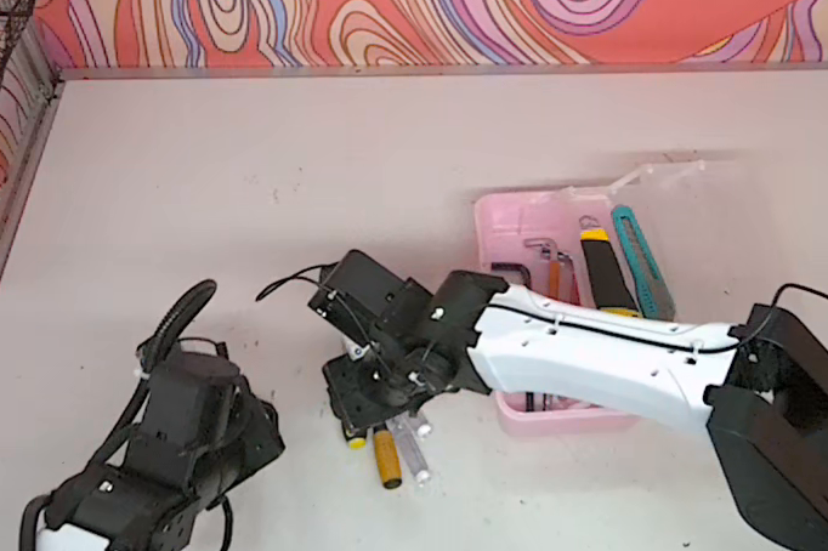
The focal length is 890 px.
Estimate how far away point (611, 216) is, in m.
0.982
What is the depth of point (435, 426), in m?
0.903
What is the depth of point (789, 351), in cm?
51.9
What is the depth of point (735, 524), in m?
0.852
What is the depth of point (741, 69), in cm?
128.0
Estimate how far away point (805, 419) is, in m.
0.539
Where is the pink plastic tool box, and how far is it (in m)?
(546, 242), 1.030 m
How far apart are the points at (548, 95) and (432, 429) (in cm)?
54.6
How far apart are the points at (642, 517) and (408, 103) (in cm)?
64.0
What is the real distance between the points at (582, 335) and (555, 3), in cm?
70.8
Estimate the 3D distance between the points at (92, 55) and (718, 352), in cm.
101.0
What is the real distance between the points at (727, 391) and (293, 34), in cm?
87.1
